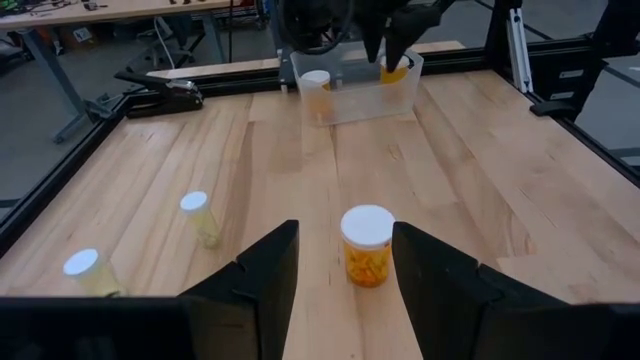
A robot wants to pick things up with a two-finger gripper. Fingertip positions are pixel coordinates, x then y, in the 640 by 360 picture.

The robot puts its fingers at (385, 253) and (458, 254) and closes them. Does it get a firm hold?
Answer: No

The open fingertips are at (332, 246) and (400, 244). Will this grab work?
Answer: Yes

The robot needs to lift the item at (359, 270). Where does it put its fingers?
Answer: [[330, 246], [402, 248]]

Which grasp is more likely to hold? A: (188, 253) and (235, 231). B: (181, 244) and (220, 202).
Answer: B

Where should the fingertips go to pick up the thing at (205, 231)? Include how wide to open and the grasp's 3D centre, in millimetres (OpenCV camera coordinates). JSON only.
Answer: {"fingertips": [[180, 232], [224, 212]], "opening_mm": 47, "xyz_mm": [-122, 40, 333]}

